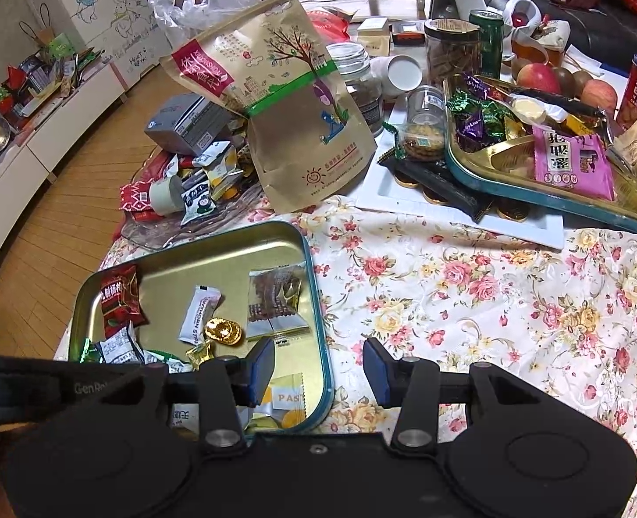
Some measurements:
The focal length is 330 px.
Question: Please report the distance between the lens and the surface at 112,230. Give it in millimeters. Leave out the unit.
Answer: 926

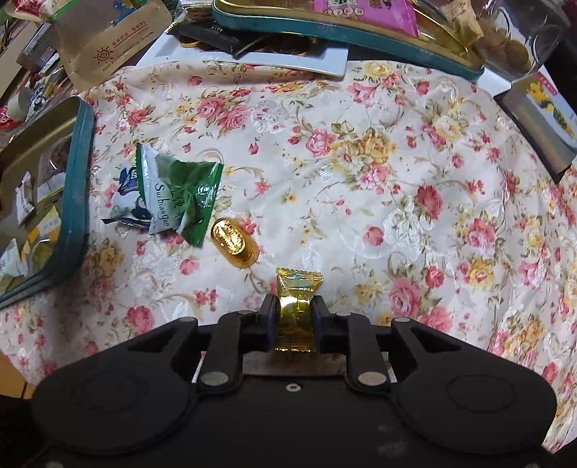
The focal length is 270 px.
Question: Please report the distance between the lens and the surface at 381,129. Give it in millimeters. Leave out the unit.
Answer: 198

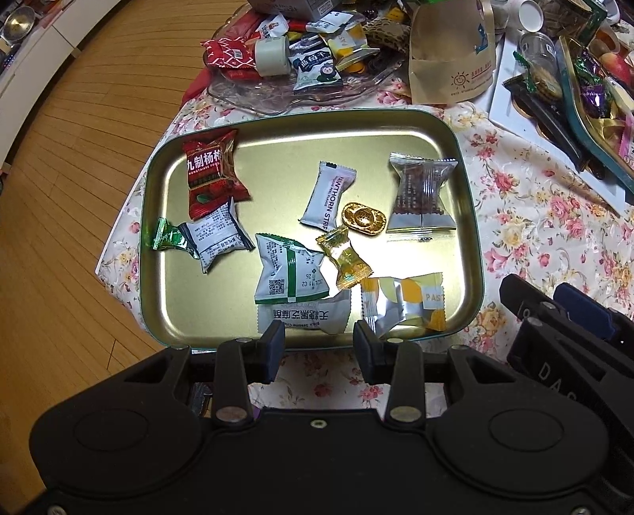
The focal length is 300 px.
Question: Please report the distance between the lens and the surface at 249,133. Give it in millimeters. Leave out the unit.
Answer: 271

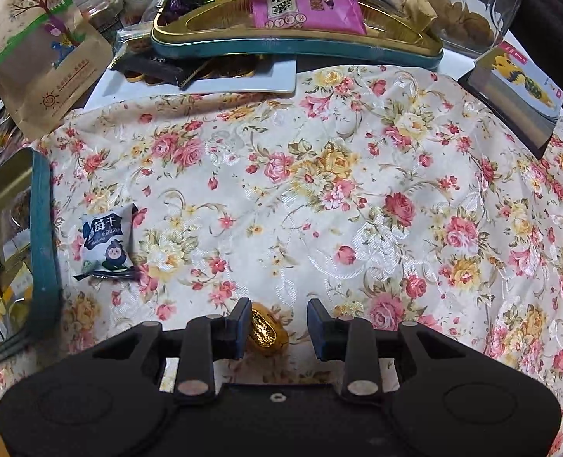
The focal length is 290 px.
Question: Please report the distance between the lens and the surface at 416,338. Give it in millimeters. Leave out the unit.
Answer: 75

